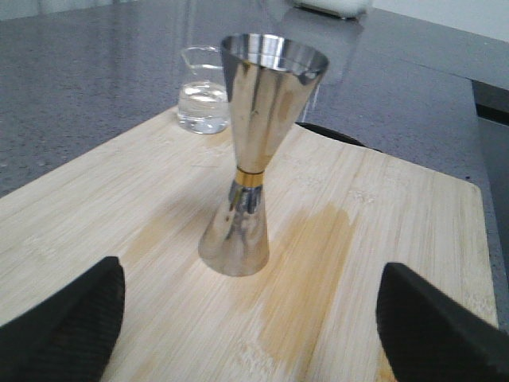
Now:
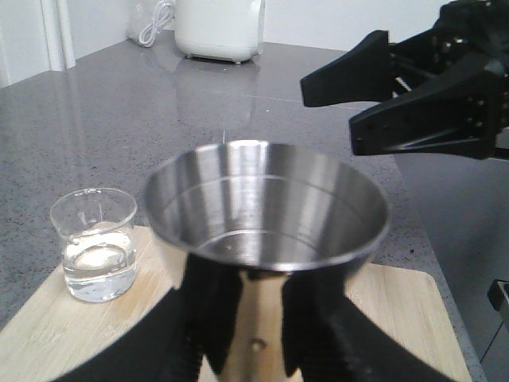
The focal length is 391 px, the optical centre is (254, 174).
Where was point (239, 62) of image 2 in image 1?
[345, 18]
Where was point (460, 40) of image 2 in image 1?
out of view
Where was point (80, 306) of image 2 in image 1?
[185, 131]
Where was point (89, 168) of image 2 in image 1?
hidden
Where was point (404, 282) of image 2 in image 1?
[450, 185]
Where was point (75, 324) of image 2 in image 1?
[180, 139]
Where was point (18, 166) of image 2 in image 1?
[145, 52]
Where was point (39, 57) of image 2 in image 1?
out of view
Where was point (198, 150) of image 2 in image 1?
moved
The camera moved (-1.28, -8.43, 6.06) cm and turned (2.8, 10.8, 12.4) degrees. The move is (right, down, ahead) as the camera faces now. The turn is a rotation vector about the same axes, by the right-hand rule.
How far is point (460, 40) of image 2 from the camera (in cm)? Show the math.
In image 1: out of view, so can't triangulate
Depth ≈ 23.2 cm
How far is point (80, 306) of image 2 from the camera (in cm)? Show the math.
In image 1: (185, 131)
Lens distortion: small
Without the rotation = (185, 131) rotated by (-2.8, -10.8, -12.4) degrees = (100, 173)
Disparity in y = 173 − 306 = -133 px
Pixels from centre = 173 − 174 = -1 px
Depth = (focal length × move down − pixels from centre × move ahead) / disparity = (391 × (-8.43) − (-1) × 6.06) / (-133) = (-3296.13 − (-6.06)) / (-133) = -3290.07 / (-133) = 24.7 cm
